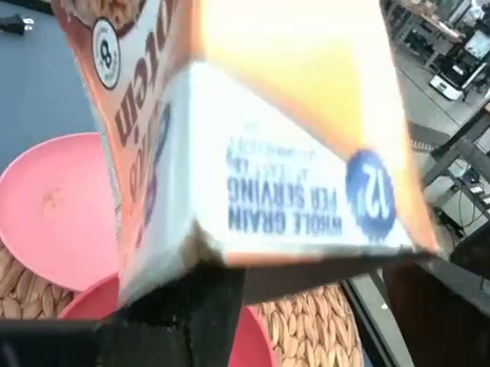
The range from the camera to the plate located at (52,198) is 12 in.
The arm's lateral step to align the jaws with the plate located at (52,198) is 9 in to the left.
